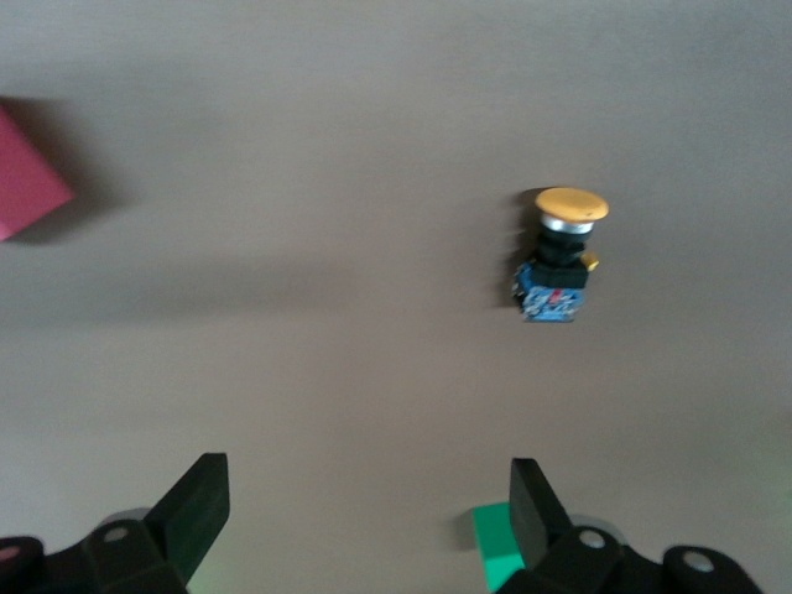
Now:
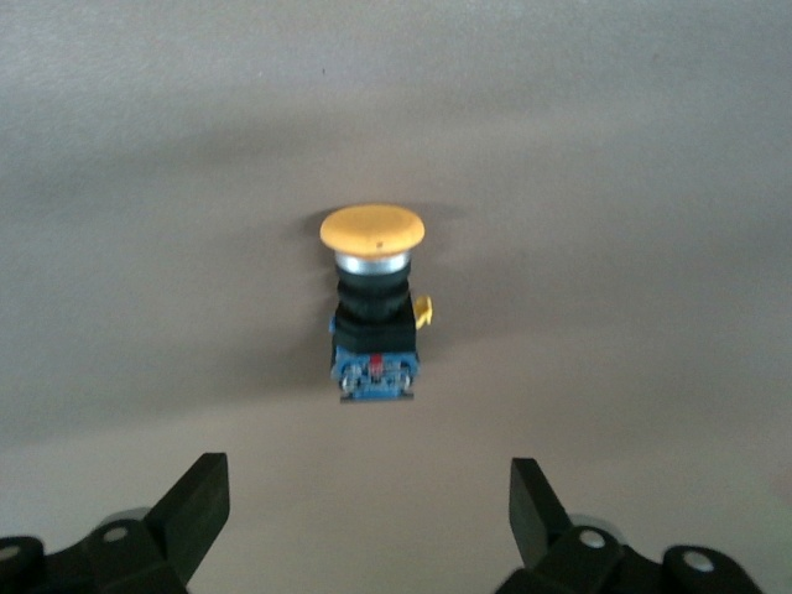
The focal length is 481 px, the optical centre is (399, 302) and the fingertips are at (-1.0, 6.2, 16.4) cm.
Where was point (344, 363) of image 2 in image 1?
[537, 293]
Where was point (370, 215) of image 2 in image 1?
[572, 195]
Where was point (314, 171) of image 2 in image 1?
[533, 162]
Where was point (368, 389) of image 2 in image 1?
[546, 312]
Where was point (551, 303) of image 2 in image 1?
[664, 266]
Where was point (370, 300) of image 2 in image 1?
[561, 250]
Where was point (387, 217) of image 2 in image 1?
[584, 197]
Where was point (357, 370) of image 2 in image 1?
[542, 299]
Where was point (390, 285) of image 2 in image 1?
[577, 242]
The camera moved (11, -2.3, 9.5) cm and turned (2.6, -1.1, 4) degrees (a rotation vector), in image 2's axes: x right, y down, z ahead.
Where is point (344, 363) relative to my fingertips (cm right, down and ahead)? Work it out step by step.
In image 1: (537, 293)
Lens distortion: small
Corrected for the turn = (537, 293) rotated by (-2.6, 1.1, -4) degrees = (547, 305)
Disparity in x = 547 − 344 = 203 px
Pixels from centre = 547 − 399 = 148 px
Depth = (focal length × move right − pixels from centre × move ahead) / disparity = (481 × 11 − 148 × 9.5) / 203 = (5291 − 1406) / 203 = 3885 / 203 = 19.1 cm
Right of the camera = (x − centre x) × depth / focal length = (344 − 399) × 19.1 / 481 = -2.2 cm
Down from the camera = (y − centre y) × depth / focal length = (363 − 302) × 19.1 / 481 = 2.4 cm
From the fingertips = (right, down, depth) − fingertips = (-2.2, 2.4, 19.1) − (-1.0, 6.2, 16.4) = (-1.2, -3.8, 2.7) cm
Is that point where the fingertips would close? no
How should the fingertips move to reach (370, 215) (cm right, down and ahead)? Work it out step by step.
In image 1: (572, 195)
Lens distortion: small
Corrected for the turn = (572, 195) rotated by (-2.6, 1.1, -4) degrees = (574, 205)
Disparity in x = 574 − 370 = 204 px
Pixels from centre = 574 − 399 = 175 px
Depth = (focal length × move right − pixels from centre × move ahead) / disparity = (481 × 11 − 175 × 9.5) / 204 = (5291 − 1662.5) / 204 = 3628.5 / 204 = 17.8 cm
Right of the camera = (x − centre x) × depth / focal length = (370 − 399) × 17.8 / 481 = -1.1 cm
Down from the camera = (y − centre y) × depth / focal length = (215 − 302) × 17.8 / 481 = -3.2 cm
From the fingertips = (right, down, depth) − fingertips = (-1.1, -3.2, 17.8) − (-1.0, 6.2, 16.4) = (-0.1, -9.4, 1.4) cm
Is that point where the fingertips would close? no
